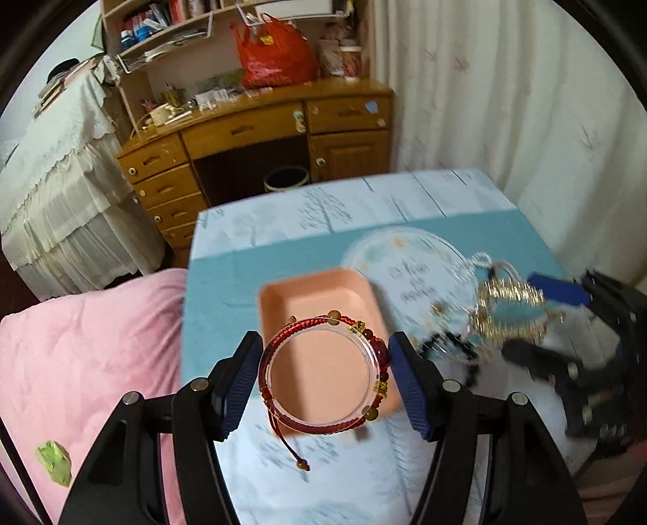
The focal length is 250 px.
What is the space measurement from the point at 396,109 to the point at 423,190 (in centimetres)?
58.2

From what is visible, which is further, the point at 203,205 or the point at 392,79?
the point at 203,205

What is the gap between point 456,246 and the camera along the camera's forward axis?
1.171 feet

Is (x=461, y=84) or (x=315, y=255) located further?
(x=461, y=84)

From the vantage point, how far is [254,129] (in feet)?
2.620

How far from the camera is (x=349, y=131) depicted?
86.3cm

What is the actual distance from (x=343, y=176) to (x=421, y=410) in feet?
3.529

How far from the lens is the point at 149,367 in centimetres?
40.3

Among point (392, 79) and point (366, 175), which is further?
point (366, 175)

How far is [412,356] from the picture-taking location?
96 mm

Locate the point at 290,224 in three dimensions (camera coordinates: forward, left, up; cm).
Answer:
(40.8, 5.2, 8.2)

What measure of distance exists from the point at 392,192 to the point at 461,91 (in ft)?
1.340

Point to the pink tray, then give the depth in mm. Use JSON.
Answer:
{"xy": [320, 289], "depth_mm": 318}

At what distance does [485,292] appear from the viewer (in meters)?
0.150

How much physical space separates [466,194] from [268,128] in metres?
0.731

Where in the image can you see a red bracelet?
(324, 376)

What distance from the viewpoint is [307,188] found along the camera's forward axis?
1.519 feet

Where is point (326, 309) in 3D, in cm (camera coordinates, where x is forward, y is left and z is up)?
(31.2, -0.5, -4.5)

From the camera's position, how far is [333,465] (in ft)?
0.674
